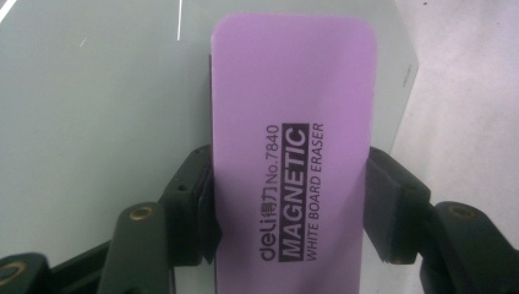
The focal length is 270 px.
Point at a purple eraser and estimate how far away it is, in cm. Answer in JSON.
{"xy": [294, 61], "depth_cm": 7.9}
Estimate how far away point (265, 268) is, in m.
0.087
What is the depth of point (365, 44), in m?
0.080
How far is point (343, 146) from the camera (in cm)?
8.4
